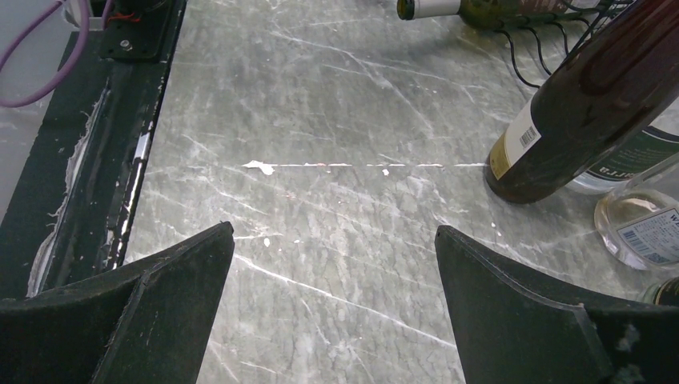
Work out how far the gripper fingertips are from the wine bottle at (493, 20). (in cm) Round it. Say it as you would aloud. forty centimetres
